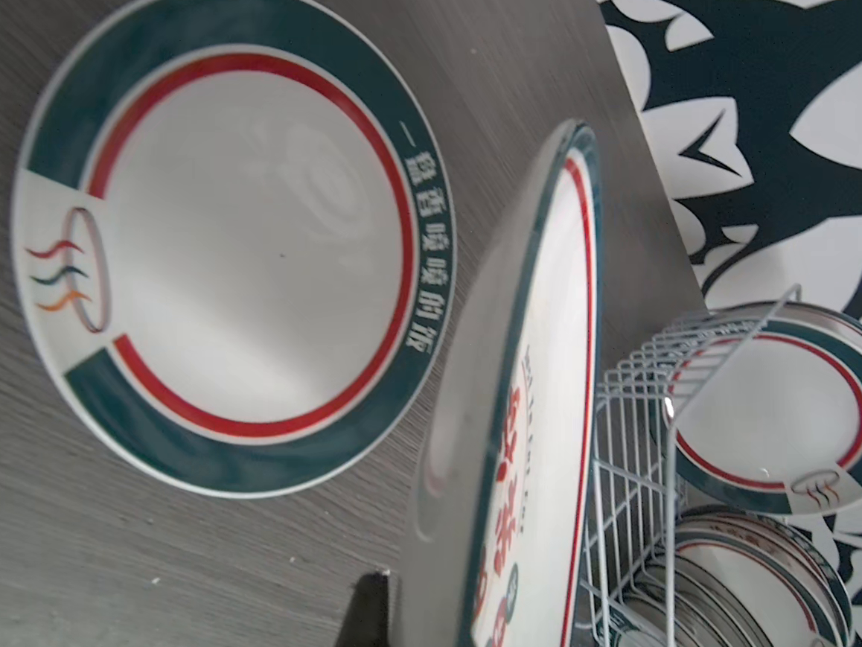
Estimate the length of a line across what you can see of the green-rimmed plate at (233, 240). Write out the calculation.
Actual size ~ 19.6 cm
Edges: (10, 246), (454, 232)
Size in pixels = sqrt((454 - 10)**2 + (246 - 232)**2) = 444 px
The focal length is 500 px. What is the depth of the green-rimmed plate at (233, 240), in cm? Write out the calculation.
Distance from the camera = focal length * actual size / size in pixels = 500 * 19.6 / 444 = 22.1 cm
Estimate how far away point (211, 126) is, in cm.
19.6
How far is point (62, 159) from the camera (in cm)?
15.9
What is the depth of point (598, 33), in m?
0.43
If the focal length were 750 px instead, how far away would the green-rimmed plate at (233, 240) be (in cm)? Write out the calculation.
Distance from the camera = focal length * actual size / size in pixels = 750 * 19.6 / 444 = 33.1 cm
